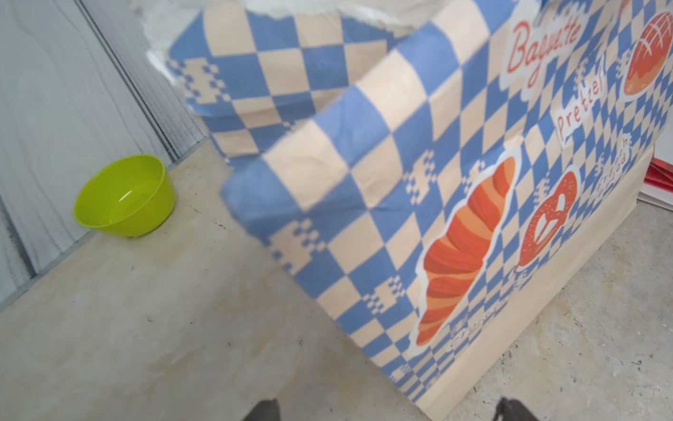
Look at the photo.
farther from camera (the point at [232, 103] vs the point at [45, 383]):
point at [45, 383]
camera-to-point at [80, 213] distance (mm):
420
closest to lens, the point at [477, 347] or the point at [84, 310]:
point at [477, 347]
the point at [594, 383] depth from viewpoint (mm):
227
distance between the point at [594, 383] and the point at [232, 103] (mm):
317
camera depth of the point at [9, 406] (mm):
352
